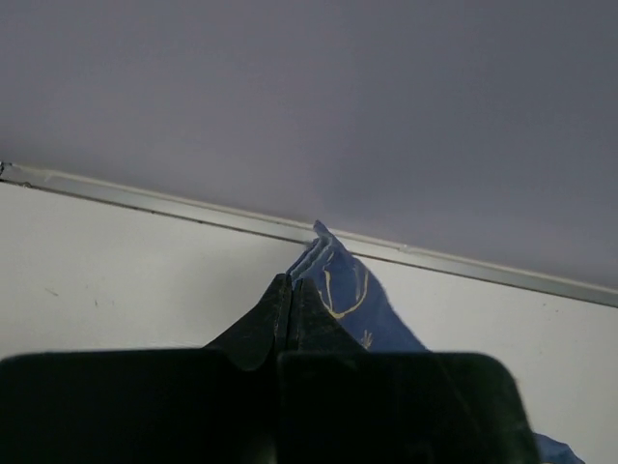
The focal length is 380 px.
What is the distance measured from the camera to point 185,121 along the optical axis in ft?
1.308

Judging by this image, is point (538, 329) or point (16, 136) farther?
point (538, 329)

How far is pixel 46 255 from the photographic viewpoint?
48.1 cm

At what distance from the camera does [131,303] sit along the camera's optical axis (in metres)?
0.482

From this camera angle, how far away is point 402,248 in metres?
0.608

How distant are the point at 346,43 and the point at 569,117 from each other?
207 mm

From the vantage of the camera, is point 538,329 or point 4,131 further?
point 538,329

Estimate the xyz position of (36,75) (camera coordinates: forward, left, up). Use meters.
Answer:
(0.363, 0.268, 0.157)

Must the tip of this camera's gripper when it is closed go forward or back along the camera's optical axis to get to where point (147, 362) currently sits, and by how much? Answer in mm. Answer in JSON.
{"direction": "back", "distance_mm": 116}

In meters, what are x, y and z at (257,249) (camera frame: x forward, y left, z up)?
(0.550, 0.079, -0.018)

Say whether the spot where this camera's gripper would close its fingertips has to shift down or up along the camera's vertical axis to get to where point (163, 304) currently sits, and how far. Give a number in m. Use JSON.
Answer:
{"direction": "down", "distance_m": 0.070}

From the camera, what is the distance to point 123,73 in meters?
0.348

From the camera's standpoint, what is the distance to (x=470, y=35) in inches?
10.61

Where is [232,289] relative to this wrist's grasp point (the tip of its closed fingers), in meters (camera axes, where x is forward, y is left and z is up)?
(0.368, 0.103, -0.055)

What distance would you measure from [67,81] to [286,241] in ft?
1.068

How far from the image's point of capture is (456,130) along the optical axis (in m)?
0.359

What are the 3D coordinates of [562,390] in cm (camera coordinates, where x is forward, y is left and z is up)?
(57.1, -38.3, -23.3)

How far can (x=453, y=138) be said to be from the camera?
36.9 cm

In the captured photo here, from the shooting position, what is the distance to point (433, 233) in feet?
1.832

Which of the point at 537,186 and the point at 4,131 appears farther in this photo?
the point at 4,131

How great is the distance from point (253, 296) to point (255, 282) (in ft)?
0.064

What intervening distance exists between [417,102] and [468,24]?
79 mm

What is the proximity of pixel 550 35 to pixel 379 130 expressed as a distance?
0.155 m

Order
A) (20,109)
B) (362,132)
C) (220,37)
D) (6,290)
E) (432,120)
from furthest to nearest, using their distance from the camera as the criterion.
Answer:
(6,290) → (20,109) → (362,132) → (432,120) → (220,37)

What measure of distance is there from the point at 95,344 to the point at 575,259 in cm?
68.3

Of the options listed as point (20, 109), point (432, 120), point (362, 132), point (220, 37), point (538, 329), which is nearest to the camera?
point (220, 37)

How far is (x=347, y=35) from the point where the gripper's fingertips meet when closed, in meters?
0.217
